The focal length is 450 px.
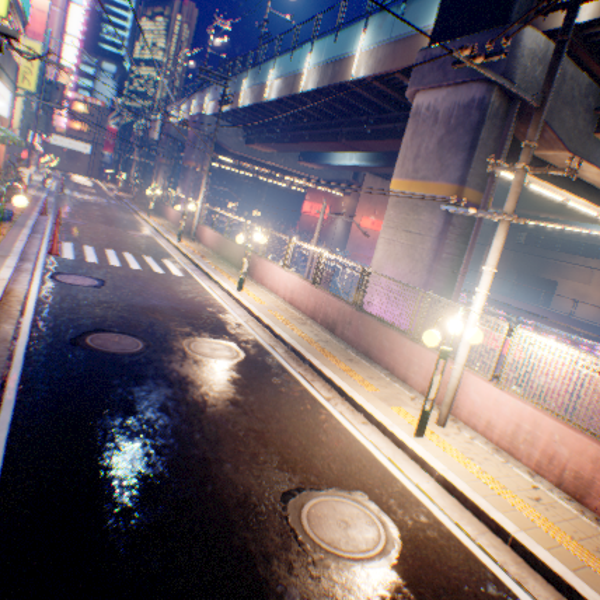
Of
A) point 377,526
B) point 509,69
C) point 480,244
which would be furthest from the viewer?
point 480,244

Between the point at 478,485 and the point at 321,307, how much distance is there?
27.0ft

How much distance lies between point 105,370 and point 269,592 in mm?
5076

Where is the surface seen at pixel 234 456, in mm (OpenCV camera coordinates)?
(-885, 2165, 6386)

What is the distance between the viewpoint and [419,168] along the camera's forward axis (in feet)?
43.9

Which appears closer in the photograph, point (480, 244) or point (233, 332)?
point (233, 332)

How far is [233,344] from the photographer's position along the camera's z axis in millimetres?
11112

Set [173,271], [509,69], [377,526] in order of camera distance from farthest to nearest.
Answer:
1. [173,271]
2. [509,69]
3. [377,526]

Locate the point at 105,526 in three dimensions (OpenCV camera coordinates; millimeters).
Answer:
(-1909, 2239, 4660)

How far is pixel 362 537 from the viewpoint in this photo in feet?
17.5

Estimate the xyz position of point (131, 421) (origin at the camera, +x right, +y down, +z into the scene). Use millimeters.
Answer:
(-2394, 1724, 6658)

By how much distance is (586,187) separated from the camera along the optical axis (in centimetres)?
1568

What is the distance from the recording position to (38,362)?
7.78 metres

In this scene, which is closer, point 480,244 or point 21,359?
point 21,359

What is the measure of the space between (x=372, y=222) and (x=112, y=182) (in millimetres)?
51935

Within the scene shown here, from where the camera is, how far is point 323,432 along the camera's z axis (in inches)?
303

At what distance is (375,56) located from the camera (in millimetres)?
17669

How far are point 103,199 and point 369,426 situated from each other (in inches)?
1622

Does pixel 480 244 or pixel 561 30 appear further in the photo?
pixel 480 244

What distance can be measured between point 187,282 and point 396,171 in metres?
8.38

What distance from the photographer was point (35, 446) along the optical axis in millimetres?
5632

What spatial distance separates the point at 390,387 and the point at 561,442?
3717 mm

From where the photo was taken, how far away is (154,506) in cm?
508
